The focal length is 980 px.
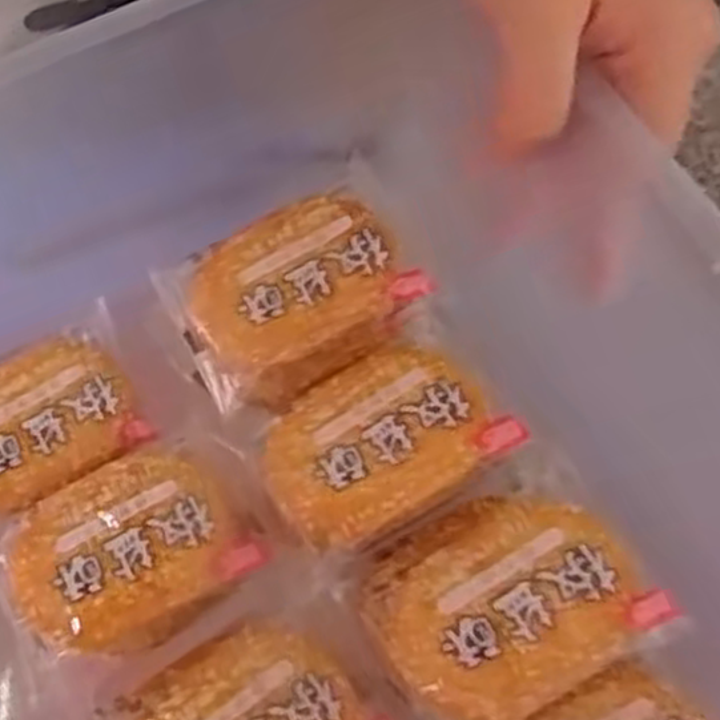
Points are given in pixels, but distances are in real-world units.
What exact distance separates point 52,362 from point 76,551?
75mm

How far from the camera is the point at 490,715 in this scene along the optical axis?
0.301 metres

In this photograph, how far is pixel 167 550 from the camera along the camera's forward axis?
0.313m

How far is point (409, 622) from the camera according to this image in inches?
12.33

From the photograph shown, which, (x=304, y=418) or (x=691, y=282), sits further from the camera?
(x=304, y=418)

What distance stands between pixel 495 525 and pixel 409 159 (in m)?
0.133

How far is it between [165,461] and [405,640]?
9.5 cm

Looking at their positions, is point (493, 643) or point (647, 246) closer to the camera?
point (647, 246)

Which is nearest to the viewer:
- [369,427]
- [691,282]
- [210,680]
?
[691,282]

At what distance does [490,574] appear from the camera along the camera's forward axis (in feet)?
1.038

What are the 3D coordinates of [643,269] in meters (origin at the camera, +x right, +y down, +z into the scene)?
(0.074, -0.025, 0.285)

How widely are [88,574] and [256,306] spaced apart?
10.8 centimetres

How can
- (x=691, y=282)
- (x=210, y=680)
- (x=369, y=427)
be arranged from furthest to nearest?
(x=369, y=427) > (x=210, y=680) > (x=691, y=282)

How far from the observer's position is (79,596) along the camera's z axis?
30.6 centimetres

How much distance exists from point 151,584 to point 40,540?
0.131 ft

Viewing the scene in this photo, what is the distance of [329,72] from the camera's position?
377 mm

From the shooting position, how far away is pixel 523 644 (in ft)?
1.005

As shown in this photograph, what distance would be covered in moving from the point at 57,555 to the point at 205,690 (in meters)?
0.063

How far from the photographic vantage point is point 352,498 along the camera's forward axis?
1.058ft

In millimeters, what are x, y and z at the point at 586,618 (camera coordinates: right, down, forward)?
(64, 76, 308)

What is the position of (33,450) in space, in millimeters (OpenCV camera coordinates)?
(-117, 33, 338)

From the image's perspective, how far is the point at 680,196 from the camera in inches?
10.41

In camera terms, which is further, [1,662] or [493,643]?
[1,662]
